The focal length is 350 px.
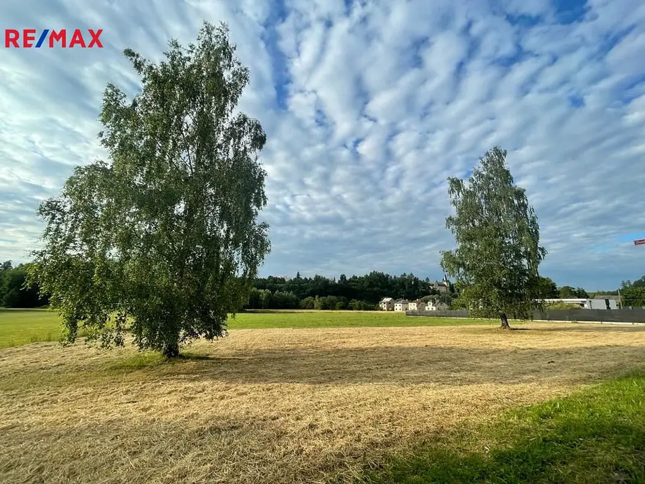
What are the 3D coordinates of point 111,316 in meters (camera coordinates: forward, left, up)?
(11.44, 6.85, -2.41)

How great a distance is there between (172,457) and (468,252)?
26.1m

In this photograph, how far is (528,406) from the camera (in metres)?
6.51

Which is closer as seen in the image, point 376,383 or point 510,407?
point 510,407

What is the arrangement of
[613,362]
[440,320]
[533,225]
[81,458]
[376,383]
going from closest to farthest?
[81,458]
[376,383]
[613,362]
[533,225]
[440,320]

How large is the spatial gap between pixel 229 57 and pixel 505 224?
22.6 meters

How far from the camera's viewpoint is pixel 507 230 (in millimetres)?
26625

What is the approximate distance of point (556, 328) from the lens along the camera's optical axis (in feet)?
93.7

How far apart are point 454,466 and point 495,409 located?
9.27 feet

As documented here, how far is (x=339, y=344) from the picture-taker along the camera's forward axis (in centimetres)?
1931

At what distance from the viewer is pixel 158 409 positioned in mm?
7059

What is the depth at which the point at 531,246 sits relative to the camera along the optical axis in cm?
2548

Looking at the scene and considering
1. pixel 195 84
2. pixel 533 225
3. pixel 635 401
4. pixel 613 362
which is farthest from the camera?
pixel 533 225

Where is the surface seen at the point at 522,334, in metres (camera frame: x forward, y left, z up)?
(24.28, -13.79, -6.36)

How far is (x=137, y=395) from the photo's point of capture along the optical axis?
8312mm

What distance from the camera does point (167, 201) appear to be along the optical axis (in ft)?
38.4

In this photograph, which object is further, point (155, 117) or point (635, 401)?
point (155, 117)

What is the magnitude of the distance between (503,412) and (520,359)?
8.27 metres

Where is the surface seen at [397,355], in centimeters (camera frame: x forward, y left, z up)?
(1454, -309, -469)

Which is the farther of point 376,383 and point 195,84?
point 195,84

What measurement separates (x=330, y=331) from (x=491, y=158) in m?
19.7

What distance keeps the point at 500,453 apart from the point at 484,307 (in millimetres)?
24212

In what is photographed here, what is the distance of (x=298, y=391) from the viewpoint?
27.5 feet
